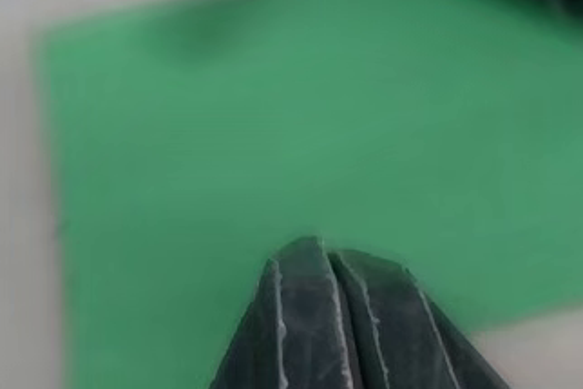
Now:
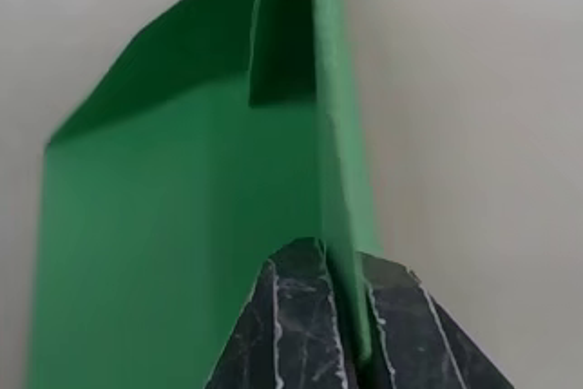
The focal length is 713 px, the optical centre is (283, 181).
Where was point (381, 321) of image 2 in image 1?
on the gripper
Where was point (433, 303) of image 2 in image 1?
on the gripper
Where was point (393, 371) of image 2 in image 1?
on the gripper
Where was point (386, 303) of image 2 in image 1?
on the gripper
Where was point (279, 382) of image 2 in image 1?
on the gripper
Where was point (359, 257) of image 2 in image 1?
on the gripper
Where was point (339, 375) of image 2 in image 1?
on the gripper
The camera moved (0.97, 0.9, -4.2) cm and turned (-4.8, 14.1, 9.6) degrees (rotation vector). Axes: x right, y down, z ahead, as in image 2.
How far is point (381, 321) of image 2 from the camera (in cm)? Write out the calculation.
Match in image 1: it moves with the camera, so can't triangulate
Depth ≈ 7.1 cm
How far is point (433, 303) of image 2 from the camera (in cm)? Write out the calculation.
Match in image 1: it moves with the camera, so can't triangulate
Depth ≈ 7.4 cm
